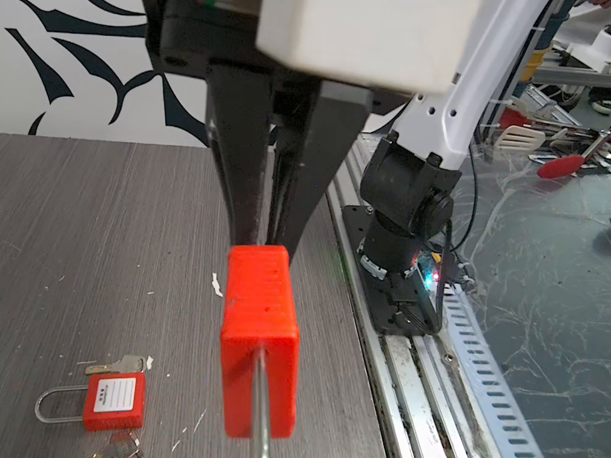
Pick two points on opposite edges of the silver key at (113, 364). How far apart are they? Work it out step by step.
Physical size ~ 5.1 cm
Edge pixels: (89, 366), (145, 363)
Size in the image = sqrt((145 - 89)**2 + (366 - 363)**2) = 56 px
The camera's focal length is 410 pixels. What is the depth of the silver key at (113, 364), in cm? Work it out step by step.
Depth = focal length * physical size / size in the image = 410 * 5.1 / 56 = 37.3 cm
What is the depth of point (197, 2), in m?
0.128
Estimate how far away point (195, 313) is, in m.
0.428
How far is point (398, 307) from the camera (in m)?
0.444
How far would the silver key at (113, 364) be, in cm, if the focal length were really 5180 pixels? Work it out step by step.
Depth = focal length * physical size / size in the image = 5180 * 5.1 / 56 = 471.7 cm
